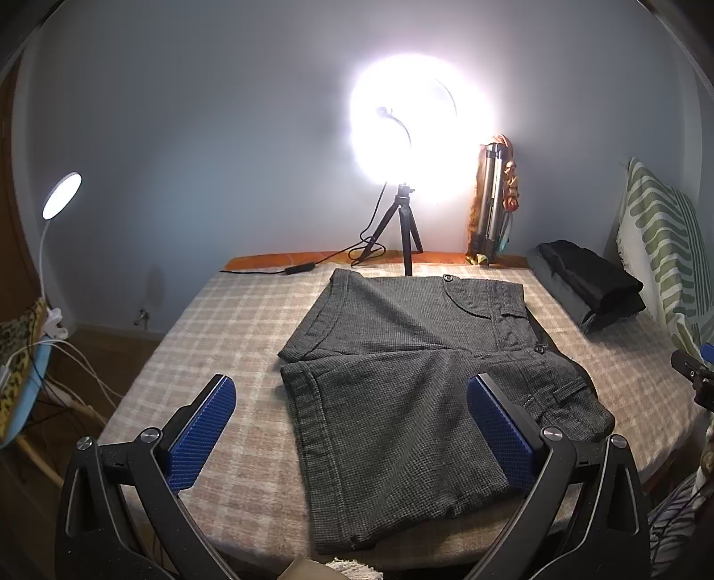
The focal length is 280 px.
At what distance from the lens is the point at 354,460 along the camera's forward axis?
0.240 meters

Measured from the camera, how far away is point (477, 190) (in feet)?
1.896

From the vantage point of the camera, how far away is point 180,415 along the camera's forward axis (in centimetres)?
7.4

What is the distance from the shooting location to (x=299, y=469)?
0.245 m

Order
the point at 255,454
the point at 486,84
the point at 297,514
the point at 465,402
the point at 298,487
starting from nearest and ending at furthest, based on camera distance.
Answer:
the point at 297,514, the point at 298,487, the point at 255,454, the point at 465,402, the point at 486,84

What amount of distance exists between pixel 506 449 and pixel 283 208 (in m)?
0.677

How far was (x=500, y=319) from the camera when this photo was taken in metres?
0.425

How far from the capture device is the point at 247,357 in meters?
0.390

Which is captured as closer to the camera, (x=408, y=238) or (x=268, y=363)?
(x=268, y=363)

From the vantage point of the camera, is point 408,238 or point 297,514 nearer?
point 297,514

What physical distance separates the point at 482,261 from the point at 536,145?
0.355 metres

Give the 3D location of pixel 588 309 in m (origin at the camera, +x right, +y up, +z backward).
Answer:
(0.451, -0.026, -0.381)

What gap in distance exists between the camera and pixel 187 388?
0.333 m

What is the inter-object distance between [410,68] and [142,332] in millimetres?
1305

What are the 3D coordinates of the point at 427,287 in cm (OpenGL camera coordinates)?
(14.0, 1.6, -50.2)

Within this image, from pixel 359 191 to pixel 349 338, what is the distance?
377 mm

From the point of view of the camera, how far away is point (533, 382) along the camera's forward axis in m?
0.287
